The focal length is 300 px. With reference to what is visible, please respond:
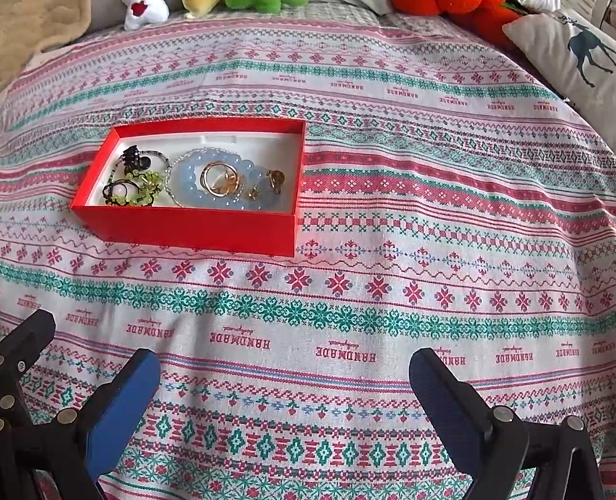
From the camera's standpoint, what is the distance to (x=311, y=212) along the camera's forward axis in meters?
0.25

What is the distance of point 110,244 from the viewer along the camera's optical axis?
0.747 ft

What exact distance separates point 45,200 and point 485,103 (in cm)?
53.6

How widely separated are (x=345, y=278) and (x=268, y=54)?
12.52 inches

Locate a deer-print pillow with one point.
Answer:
(588, 59)

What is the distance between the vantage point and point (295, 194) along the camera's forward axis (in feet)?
0.60

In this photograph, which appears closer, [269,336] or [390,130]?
[269,336]

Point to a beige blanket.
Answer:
(4, 30)

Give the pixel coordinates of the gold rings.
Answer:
[220,178]

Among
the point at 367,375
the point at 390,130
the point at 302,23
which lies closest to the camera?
the point at 367,375

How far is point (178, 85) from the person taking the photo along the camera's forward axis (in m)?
0.32

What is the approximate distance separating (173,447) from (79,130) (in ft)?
1.19

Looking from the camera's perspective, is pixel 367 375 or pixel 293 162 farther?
pixel 293 162

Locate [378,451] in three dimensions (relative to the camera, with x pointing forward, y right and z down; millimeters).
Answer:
(155, 47, 126)

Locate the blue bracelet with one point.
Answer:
[194, 176]

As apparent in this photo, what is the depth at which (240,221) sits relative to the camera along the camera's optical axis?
0.19 metres

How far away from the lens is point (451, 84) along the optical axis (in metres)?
0.33

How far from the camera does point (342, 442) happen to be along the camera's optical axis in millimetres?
158

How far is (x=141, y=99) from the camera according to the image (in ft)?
1.00

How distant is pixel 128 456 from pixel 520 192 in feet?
1.40

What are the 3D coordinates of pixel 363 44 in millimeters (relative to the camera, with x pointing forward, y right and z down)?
(344, 82, -290)
